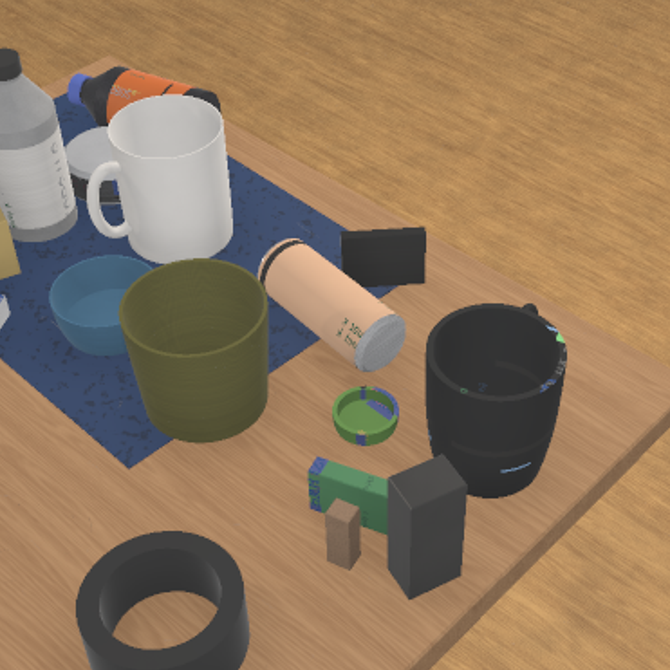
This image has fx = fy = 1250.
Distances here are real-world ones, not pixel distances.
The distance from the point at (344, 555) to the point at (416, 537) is 75 millimetres.
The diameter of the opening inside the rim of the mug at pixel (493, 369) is 88 millimetres.
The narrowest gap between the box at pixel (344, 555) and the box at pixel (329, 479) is 22 millimetres.
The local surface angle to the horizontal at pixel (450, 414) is 89 deg.
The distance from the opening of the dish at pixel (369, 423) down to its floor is 11 millimetres.
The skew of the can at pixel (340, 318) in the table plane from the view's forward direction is 38 deg.
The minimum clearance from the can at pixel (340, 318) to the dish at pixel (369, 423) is 18 millimetres.
